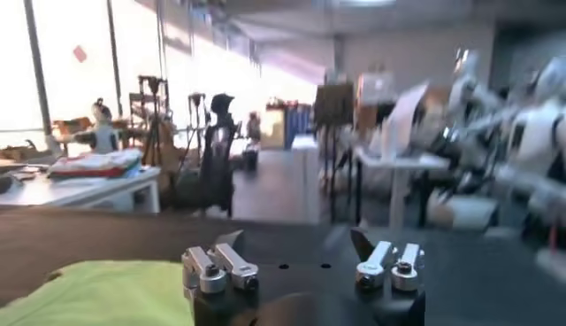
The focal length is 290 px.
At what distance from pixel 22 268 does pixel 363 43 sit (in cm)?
361.8

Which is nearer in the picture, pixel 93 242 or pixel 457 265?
pixel 457 265

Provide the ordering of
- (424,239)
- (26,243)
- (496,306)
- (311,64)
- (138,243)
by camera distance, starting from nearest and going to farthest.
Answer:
(496,306) < (424,239) < (138,243) < (26,243) < (311,64)

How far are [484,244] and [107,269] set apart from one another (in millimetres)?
441

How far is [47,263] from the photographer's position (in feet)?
1.407

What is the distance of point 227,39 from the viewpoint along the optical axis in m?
3.655

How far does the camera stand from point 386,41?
10.885ft

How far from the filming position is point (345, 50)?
347.9 cm

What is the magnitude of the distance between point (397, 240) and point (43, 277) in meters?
0.470

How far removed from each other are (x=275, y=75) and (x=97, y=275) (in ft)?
11.743

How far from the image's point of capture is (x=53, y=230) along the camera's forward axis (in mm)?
530

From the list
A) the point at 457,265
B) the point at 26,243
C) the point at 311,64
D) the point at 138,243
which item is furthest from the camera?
the point at 311,64

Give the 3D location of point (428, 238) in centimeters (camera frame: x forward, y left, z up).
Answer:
(33.9, -16.9, -8.2)

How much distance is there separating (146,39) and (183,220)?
9.996 ft

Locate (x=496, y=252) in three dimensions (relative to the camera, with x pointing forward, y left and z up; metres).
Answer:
(0.301, -0.221, -0.087)

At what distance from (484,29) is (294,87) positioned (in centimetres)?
211.6

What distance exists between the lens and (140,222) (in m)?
0.501

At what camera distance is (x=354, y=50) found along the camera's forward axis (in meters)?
3.447

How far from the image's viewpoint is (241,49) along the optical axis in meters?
3.789

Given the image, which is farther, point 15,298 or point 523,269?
point 15,298

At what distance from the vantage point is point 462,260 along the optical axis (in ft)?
0.982

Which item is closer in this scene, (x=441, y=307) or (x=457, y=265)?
(x=441, y=307)

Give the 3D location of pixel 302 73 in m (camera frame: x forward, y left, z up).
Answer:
(3.610, -0.230, 1.163)
